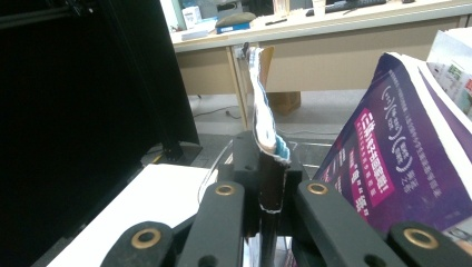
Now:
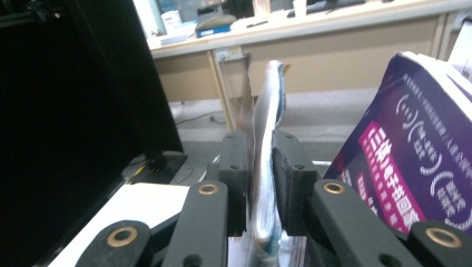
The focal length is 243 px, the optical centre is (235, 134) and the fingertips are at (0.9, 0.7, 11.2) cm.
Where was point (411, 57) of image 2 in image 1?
[395, 56]
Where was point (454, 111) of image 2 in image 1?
[414, 95]
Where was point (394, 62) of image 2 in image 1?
[383, 60]
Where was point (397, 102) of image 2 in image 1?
[383, 91]
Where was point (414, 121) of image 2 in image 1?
[391, 105]
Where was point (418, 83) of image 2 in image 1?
[397, 76]
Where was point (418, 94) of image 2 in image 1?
[396, 84]
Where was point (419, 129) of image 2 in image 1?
[392, 110]
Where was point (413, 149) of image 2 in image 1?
[387, 125]
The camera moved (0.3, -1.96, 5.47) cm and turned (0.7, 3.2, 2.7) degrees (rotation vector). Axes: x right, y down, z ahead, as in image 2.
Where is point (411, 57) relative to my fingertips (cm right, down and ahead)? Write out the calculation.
Same point in image 1: (395, 56)
Lens distortion: small
With the camera's turn undone = (395, 56) rotated by (-0.7, -3.2, -2.7) degrees = (372, 55)
Shift in x = 372 - 411 = -39 px
Pixels from centre = 372 - 235 = 137 px
Depth = (focal length * move right - pixels from centre * move ahead) / shift = (243 * 0.3 - 137 * 5.47) / (-39) = (72.9 - 749.39) / (-39) = -676.49 / (-39) = 17.3 cm
Right of the camera = (x - centre x) * depth / focal length = (411 - 235) * 17.3 / 243 = 12.5 cm
Down from the camera = (y - centre y) * depth / focal length = (57 - 134) * 17.3 / 243 = -5.5 cm
From the fingertips = (right, down, depth) - fingertips = (12.5, -5.5, 17.3) - (0.9, 0.7, 11.2) = (11.6, -6.2, 6.1) cm
Between the fingers? no
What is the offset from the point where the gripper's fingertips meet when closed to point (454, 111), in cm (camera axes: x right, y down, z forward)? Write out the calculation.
Same point in image 1: (414, 95)
Lens distortion: small
With the camera's turn undone = (414, 95) rotated by (-0.7, -3.2, -2.7) degrees = (392, 92)
Shift in x = 392 - 454 = -62 px
Pixels from centre = 392 - 235 = 157 px
Depth = (focal length * move right - pixels from centre * move ahead) / shift = (243 * 0.3 - 157 * 5.47) / (-62) = (72.9 - 858.79) / (-62) = -785.89 / (-62) = 12.7 cm
Right of the camera: about 11.6 cm
Down from the camera: about -1.2 cm
From the fingertips = (right, down, depth) - fingertips = (11.6, -1.2, 12.7) - (0.9, 0.7, 11.2) = (10.7, -1.9, 1.5) cm
Between the fingers? no
